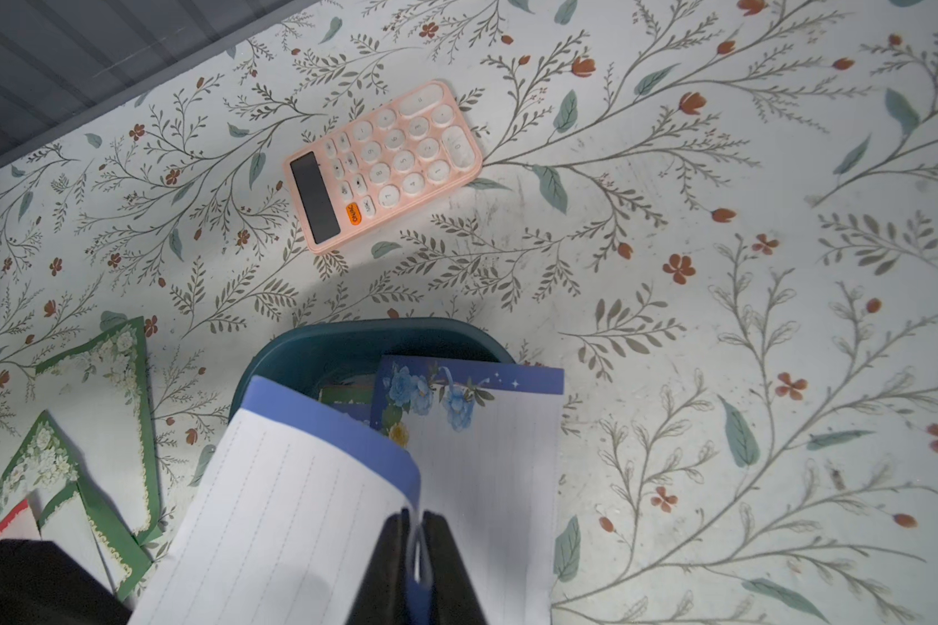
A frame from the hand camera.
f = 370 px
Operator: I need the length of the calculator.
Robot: 5.5 inches
